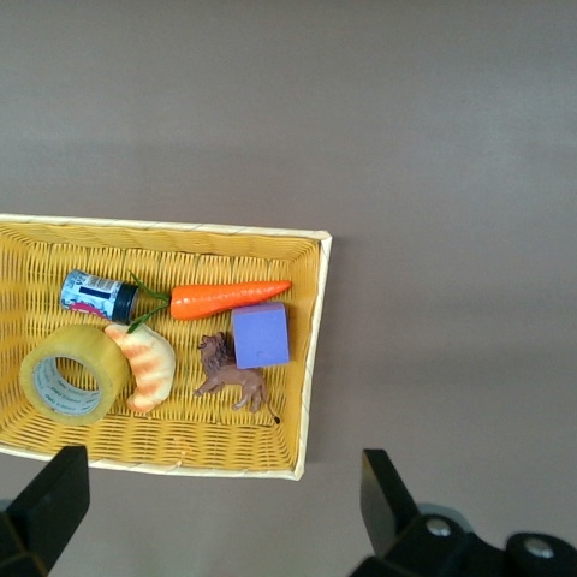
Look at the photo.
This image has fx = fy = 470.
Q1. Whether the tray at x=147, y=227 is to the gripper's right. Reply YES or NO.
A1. NO.

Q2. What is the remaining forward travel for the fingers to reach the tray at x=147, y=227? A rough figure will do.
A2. 339 millimetres.

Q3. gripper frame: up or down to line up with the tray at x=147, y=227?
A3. Up.

